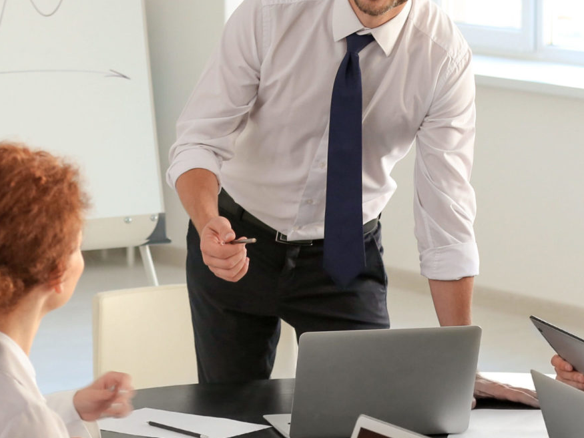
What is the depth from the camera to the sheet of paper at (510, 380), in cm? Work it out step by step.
Opposite edges: (479, 375), (535, 388)
Physical size across the line of sight ≈ 9.9 cm
Size in pixels = √((535 − 479)² + (388 − 375)²) = 57 px
Focal length ≈ 2930 px
Distance = focal length × physical size / size in pixels = 2930 × 9.9 / 57 = 508.9 cm
